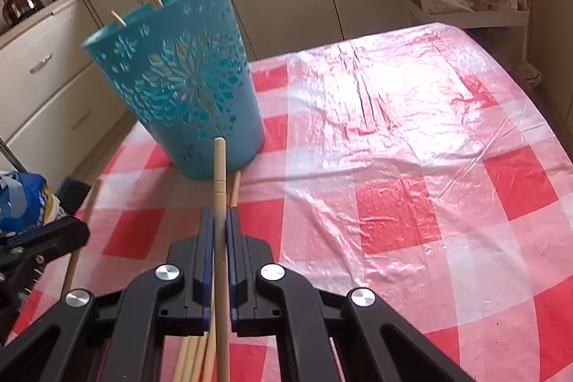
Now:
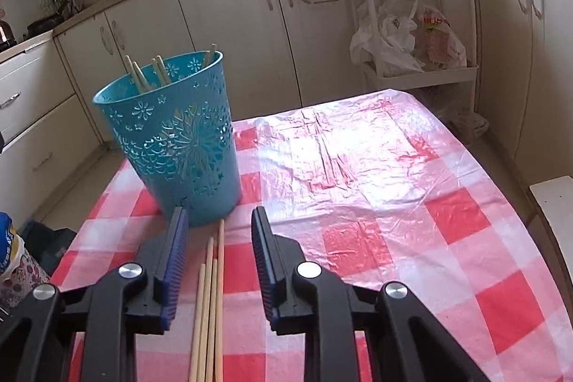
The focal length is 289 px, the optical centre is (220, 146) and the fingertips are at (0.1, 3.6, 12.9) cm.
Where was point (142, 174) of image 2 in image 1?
[142, 121]
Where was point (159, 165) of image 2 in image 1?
[156, 108]
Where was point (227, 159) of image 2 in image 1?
[240, 99]
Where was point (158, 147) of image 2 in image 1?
[150, 88]
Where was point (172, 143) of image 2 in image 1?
[165, 81]
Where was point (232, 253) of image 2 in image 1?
[249, 213]
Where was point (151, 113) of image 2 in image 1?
[135, 48]
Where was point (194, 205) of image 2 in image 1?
[202, 154]
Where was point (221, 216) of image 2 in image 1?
[237, 168]
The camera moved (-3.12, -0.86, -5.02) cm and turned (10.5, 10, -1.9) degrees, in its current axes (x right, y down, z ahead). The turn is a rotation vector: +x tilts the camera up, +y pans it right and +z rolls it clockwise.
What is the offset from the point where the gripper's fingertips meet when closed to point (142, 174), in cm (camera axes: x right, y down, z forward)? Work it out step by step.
Same point in image 1: (142, 121)
Lens distortion: small
Corrected for the turn = (142, 121) rotated by (-10.5, -10, 1.9) degrees = (85, 171)
Shift in x = 85 - 142 = -57 px
Pixels from centre = 85 - 220 = -135 px
Depth = (focal length * move right - pixels from centre * move ahead) / shift = (289 * (-3.12) - (-135) * (-5.02)) / (-57) = (-901.68 - 677.7) / (-57) = -1579.38 / (-57) = 27.7 cm
Right of the camera ~ -7.7 cm
Down from the camera ~ 2.8 cm
From the fingertips = (right, down, depth) - fingertips = (-7.7, 2.8, 27.7) - (0.1, 3.6, 12.9) = (-7.8, -0.8, 14.8) cm
Is that point where the fingertips would close? no
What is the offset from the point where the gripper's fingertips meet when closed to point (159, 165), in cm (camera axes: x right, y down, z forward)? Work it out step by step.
Same point in image 1: (156, 108)
Lens distortion: small
Corrected for the turn = (156, 108) rotated by (-10.5, -10, 1.9) degrees = (102, 158)
Shift in x = 102 - 159 = -57 px
Pixels from centre = 102 - 220 = -118 px
Depth = (focal length * move right - pixels from centre * move ahead) / shift = (289 * (-3.12) - (-118) * (-5.02)) / (-57) = (-901.68 - 592.36) / (-57) = -1494.04 / (-57) = 26.2 cm
Right of the camera = (x - centre x) * depth / focal length = (159 - 220) * 26.2 / 289 = -5.5 cm
Down from the camera = (y - centre y) * depth / focal length = (165 - 146) * 26.2 / 289 = 1.7 cm
From the fingertips = (right, down, depth) - fingertips = (-5.5, 1.7, 26.2) - (0.1, 3.6, 12.9) = (-5.6, -1.9, 13.3) cm
Is that point where the fingertips would close? no
